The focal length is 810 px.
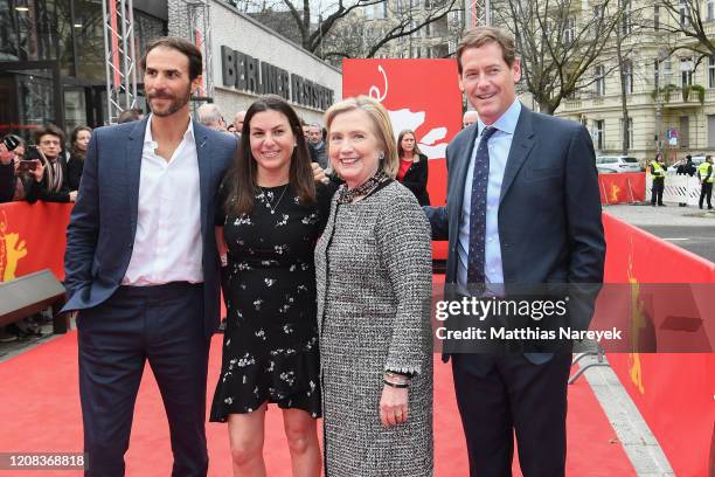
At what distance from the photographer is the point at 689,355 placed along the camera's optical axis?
3.54 metres

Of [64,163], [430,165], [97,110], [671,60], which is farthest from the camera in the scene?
[671,60]

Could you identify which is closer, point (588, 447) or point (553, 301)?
point (553, 301)

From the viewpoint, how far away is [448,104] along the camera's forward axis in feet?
33.7

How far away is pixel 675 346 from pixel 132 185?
2525mm

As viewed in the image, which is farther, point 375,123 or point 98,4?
point 98,4

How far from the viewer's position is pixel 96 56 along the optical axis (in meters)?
15.2

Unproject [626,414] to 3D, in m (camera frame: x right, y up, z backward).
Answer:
(1.71, -1.11, -5.12)

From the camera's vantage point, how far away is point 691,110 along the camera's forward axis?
5422cm

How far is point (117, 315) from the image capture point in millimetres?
3152

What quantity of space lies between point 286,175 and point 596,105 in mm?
58396

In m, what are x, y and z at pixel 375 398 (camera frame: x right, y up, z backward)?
(0.06, -0.55, -2.79)

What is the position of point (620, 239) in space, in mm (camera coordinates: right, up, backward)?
(1900, -4, -5832)

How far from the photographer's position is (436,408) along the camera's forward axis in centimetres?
530

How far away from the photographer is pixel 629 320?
157 inches

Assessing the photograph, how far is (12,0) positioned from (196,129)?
11.8 metres

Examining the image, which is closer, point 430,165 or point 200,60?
point 200,60

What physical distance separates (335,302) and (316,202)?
1.53 feet

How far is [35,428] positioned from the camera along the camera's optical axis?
5.00 meters

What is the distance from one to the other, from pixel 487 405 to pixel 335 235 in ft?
2.61

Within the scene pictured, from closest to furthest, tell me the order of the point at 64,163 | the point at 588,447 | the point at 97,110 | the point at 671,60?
the point at 588,447
the point at 64,163
the point at 97,110
the point at 671,60

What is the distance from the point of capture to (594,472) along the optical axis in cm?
418

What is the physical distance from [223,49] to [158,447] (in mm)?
14483
